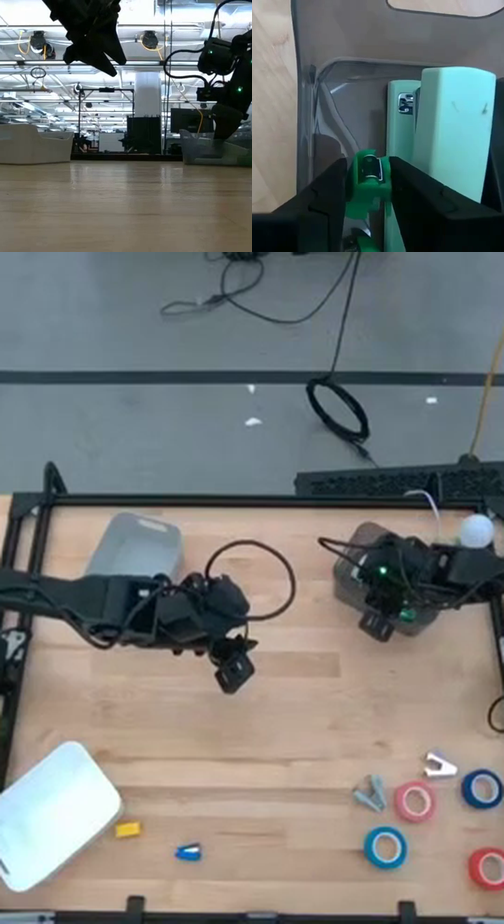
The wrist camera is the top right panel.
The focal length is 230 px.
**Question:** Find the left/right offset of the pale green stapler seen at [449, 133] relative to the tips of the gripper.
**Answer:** Probably 3.4 cm right.

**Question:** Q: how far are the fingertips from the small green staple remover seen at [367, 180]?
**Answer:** About 2.0 cm from the small green staple remover seen at [367, 180].

